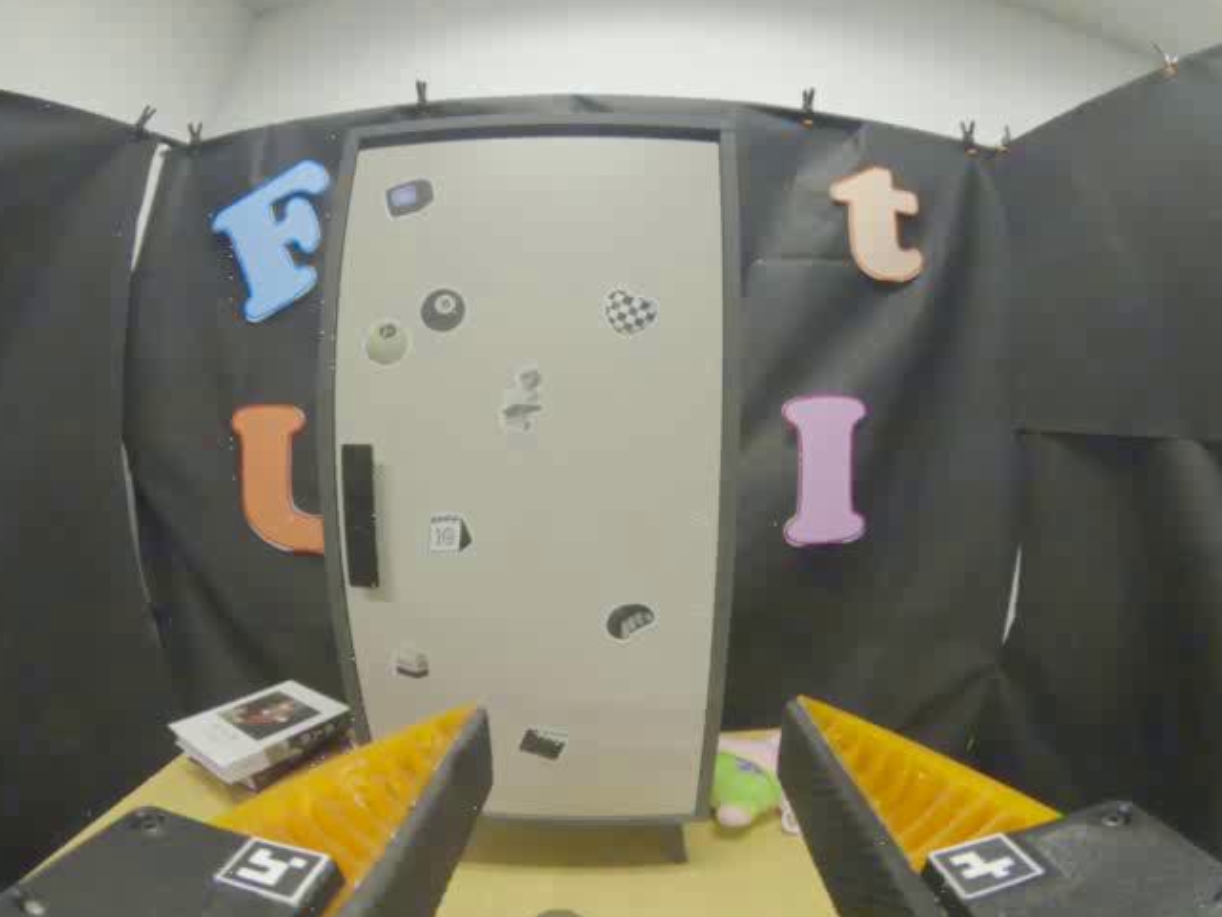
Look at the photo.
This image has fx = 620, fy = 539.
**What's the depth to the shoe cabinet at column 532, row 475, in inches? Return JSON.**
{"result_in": 21.0}

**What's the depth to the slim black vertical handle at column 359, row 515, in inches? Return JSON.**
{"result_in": 20.7}

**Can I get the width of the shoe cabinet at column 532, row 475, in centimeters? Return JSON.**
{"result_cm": 37.5}

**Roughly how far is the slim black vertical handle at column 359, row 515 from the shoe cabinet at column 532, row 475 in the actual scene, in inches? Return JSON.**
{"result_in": 6.6}

